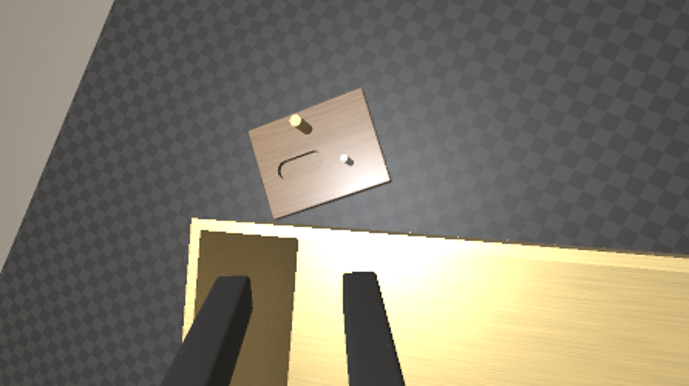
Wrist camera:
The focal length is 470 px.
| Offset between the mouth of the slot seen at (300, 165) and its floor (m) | 0.006 m |
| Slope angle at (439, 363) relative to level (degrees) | 0 degrees |
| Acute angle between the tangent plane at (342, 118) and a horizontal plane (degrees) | 0 degrees |
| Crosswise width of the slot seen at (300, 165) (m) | 0.014 m |
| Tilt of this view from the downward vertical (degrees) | 12 degrees |
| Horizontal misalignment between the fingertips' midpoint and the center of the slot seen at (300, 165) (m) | 0.081 m |
